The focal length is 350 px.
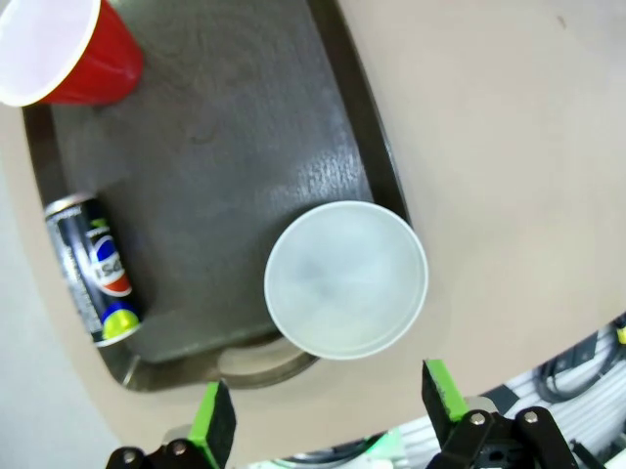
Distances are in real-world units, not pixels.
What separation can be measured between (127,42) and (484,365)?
457 mm

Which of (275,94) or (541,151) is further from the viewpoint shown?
(541,151)

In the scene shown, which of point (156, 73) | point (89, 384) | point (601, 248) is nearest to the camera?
point (156, 73)

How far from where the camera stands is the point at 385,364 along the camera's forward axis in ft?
1.06

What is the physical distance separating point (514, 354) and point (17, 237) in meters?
0.55

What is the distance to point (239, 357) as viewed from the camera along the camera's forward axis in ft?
1.00

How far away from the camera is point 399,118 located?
0.941 feet

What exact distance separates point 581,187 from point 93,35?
49.0cm

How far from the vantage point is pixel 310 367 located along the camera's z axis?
1.027 feet

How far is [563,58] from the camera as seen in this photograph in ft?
1.00

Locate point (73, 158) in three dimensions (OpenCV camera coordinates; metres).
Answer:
(-0.203, -0.073, 0.258)

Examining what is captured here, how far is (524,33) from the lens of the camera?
0.957ft

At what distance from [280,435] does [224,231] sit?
0.21 m

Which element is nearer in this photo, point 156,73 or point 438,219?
point 156,73

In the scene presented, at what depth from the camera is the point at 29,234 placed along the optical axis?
265mm

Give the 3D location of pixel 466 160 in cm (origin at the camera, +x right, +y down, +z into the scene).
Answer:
(15.0, -7.6, 30.3)

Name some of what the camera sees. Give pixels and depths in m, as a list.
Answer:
- bowl (344, 278): 0.288 m
- can (94, 269): 0.245 m
- tray (225, 128): 0.269 m

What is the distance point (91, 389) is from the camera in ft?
0.98
